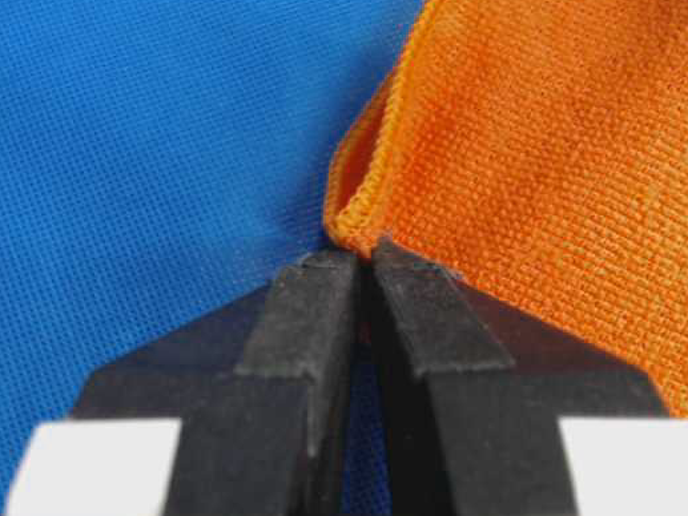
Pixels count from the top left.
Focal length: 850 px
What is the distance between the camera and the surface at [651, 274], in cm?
About 16 centimeters
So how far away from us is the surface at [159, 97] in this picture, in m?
About 0.17 meters
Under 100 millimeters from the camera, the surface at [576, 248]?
Nope
